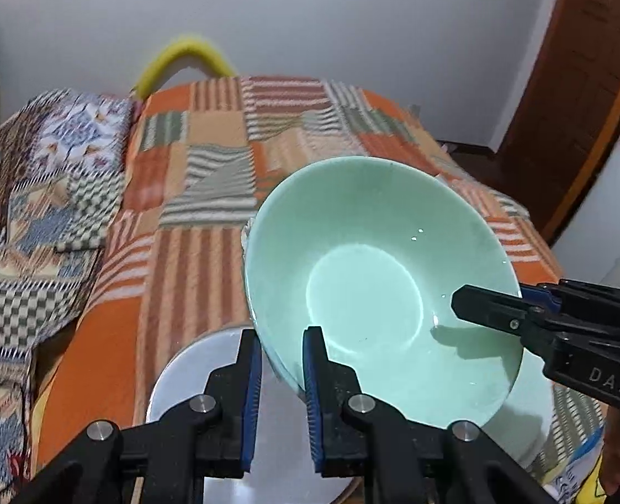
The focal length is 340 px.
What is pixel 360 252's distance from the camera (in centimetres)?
19.3

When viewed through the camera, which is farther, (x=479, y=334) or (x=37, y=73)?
(x=37, y=73)

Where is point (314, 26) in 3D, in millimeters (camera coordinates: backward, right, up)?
(-1306, 38, 1027)

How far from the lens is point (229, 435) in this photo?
0.070 m

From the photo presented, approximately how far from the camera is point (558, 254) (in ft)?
4.277

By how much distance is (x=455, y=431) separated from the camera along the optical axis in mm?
68

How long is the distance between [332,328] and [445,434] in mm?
104

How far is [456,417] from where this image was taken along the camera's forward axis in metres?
0.131

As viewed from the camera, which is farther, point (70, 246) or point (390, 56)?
point (390, 56)

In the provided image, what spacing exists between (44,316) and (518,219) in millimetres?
773

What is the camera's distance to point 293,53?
4.532ft

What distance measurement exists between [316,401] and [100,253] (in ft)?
1.514

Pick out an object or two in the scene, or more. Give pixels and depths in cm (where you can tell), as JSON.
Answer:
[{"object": "wooden door", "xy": [588, 61]}, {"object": "orange striped patchwork blanket", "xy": [202, 182], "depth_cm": 50.7}, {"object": "patterned quilt", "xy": [9, 227], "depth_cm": 45.3}, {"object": "mint-green bowl", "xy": [373, 276], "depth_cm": 19.1}, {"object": "silvery plate", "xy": [282, 475], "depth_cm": 20.3}]

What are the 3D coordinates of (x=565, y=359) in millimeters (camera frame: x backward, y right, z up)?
(-100, 101, -41)

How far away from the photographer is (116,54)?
107.7 centimetres

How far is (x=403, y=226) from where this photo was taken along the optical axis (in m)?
0.194

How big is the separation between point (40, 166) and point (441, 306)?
2.255 ft

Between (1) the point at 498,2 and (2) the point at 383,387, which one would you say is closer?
(2) the point at 383,387
